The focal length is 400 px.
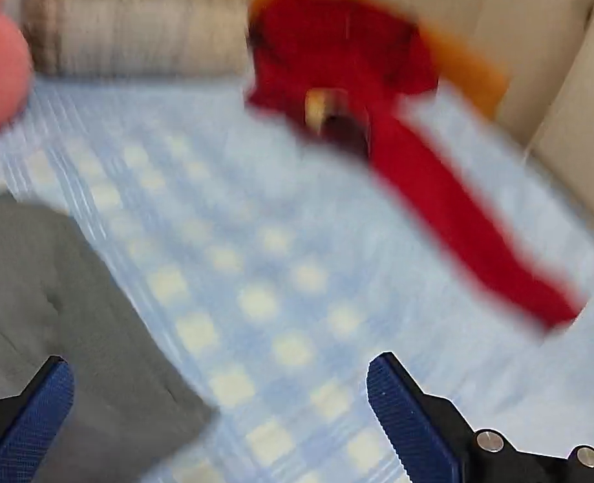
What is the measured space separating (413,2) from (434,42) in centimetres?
130.7

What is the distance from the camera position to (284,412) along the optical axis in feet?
0.908

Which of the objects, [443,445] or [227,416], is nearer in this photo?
[443,445]

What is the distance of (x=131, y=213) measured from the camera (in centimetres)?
37.9

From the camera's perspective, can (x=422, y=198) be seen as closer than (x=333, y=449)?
No

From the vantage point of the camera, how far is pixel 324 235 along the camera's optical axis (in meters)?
0.416

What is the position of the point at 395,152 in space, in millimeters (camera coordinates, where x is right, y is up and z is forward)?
(137, 119, 524)

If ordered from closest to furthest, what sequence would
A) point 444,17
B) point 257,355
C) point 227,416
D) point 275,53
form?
point 227,416 → point 257,355 → point 275,53 → point 444,17

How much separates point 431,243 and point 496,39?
2.022 m

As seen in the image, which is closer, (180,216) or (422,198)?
(180,216)

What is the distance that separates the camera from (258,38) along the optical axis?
2.321 ft

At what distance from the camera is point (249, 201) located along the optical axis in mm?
431

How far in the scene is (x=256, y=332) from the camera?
0.315 m

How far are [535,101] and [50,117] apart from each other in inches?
83.38

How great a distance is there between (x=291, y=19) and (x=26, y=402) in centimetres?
80.6

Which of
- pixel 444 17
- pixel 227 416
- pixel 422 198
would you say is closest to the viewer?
pixel 227 416

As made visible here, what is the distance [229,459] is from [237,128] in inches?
17.11

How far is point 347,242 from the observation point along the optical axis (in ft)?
1.366

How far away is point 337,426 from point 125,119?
46.4 cm

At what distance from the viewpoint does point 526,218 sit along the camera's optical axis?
0.555 m

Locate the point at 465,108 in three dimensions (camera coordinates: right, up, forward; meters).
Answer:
(0.374, 0.282, 0.774)

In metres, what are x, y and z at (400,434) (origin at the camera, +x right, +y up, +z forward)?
(0.030, -0.050, 0.095)

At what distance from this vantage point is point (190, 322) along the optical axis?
0.302 meters
